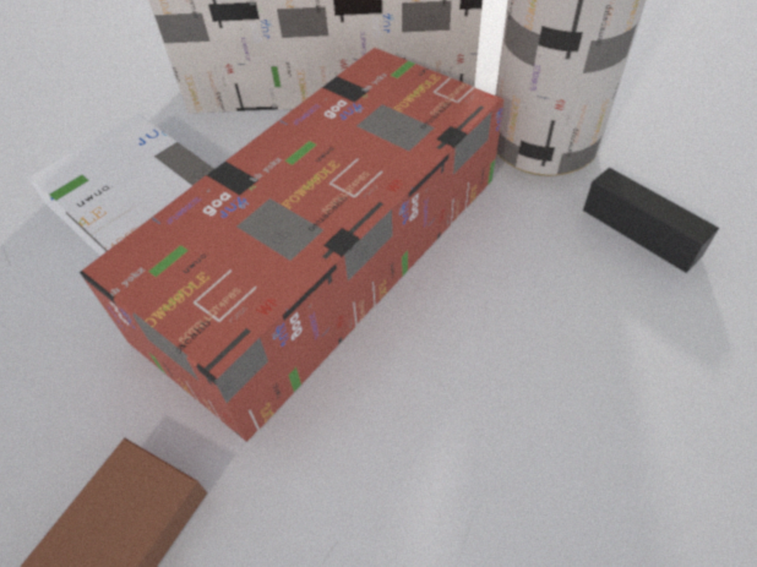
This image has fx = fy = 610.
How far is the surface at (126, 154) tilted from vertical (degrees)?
90

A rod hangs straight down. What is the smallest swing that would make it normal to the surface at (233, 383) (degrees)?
90

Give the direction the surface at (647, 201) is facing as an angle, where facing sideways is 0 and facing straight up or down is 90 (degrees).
89

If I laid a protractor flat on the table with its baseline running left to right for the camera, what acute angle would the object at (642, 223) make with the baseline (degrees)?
47

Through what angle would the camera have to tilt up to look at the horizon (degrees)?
53

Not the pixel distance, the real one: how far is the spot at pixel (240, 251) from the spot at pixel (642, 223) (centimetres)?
17

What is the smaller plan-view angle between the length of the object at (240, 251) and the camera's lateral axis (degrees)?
52

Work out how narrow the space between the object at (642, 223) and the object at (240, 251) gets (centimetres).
4

